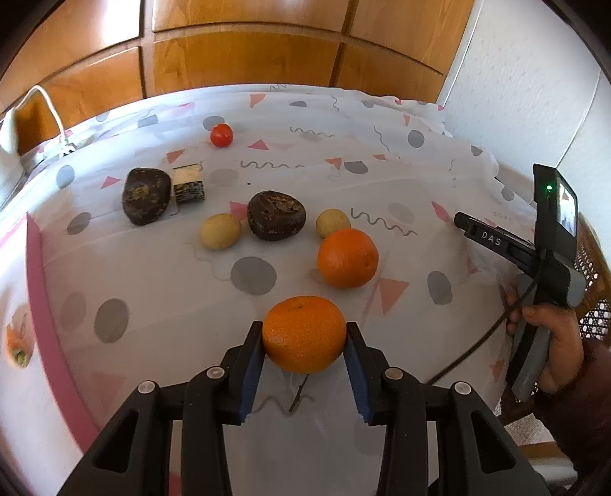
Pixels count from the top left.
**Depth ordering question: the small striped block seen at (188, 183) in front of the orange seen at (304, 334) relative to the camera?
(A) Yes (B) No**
(B)

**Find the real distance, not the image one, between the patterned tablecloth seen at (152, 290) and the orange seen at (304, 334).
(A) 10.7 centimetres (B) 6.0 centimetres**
(A)

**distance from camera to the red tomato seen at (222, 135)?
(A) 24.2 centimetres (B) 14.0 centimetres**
(A)

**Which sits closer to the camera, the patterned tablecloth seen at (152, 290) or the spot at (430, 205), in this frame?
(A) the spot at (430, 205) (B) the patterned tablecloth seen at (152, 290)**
(B)

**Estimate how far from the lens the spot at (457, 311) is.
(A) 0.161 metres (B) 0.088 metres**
(A)

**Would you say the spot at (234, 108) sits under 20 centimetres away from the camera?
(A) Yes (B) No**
(B)

